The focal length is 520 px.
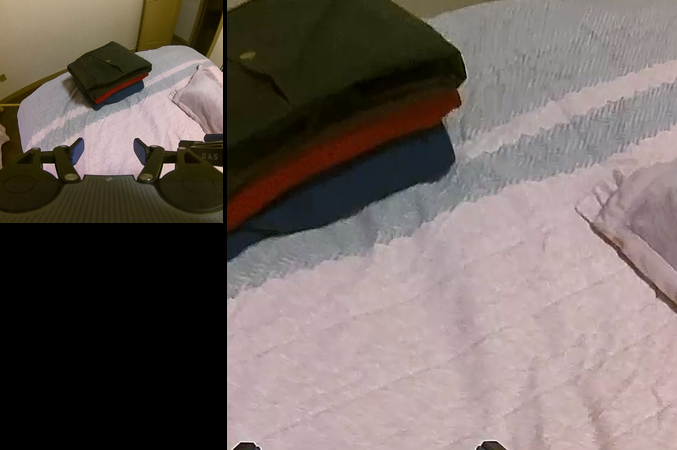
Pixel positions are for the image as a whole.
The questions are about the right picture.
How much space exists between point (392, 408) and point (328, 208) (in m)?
0.21

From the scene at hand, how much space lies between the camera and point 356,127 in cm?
47.9

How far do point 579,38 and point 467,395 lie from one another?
505 mm

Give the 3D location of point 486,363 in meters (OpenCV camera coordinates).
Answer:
(0.031, 0.118, 0.446)

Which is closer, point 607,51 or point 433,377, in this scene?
point 433,377

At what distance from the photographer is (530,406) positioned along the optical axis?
1.400 ft

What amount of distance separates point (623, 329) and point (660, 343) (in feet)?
0.12

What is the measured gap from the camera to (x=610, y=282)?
1.608 feet

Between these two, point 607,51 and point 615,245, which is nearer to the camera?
point 615,245

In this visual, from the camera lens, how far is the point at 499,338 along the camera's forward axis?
0.46 meters

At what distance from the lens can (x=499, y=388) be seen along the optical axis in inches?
17.08

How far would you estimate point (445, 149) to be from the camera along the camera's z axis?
55.8 centimetres

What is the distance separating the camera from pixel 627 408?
16.78 inches

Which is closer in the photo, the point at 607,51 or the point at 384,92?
the point at 384,92

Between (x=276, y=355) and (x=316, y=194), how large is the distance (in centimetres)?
16.2

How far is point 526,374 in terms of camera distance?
44.2 centimetres

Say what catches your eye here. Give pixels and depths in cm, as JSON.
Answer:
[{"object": "bedspread", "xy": [401, 345], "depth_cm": 44.9}]

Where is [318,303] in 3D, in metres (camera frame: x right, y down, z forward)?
(-0.121, 0.071, 0.466)
